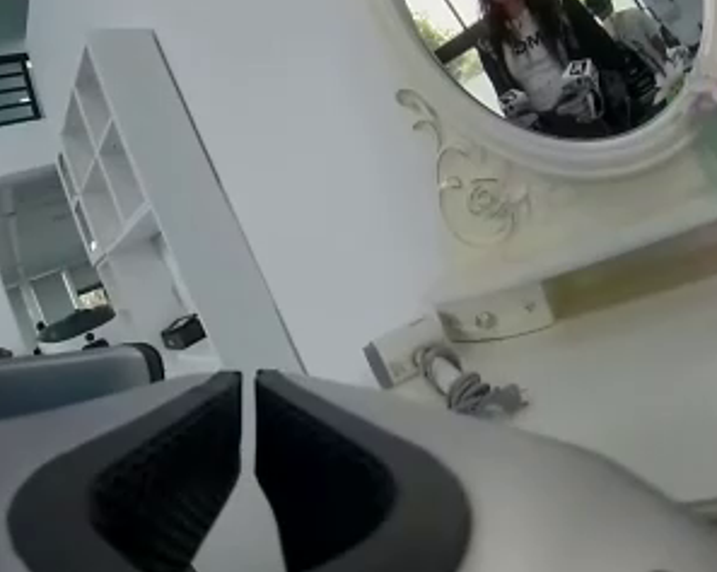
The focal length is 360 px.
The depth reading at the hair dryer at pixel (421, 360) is 53 cm.
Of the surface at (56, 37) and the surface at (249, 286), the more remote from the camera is the surface at (56, 37).
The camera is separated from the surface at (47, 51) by 157 cm.
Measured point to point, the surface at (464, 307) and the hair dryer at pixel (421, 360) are 10 cm apart.
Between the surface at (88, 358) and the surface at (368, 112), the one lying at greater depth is the surface at (368, 112).
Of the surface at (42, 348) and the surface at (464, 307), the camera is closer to the surface at (464, 307).
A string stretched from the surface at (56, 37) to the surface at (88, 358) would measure 266 cm.
